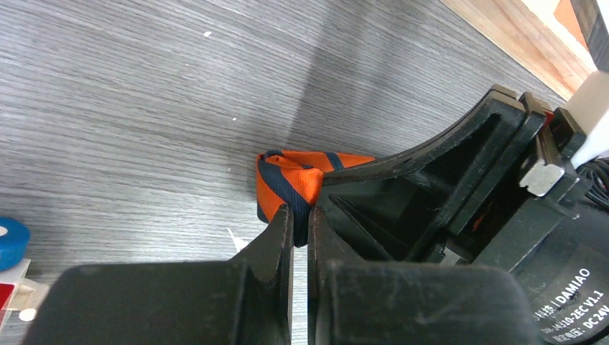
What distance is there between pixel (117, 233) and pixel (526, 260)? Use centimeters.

~19.1 centimeters

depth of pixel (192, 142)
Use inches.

~6.7 inches

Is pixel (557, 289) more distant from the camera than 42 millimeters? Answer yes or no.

yes

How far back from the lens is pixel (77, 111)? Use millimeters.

~144 millimeters

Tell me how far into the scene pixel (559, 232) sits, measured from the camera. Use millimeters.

~101 millimeters

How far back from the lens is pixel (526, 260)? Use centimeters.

~10.3 centimeters

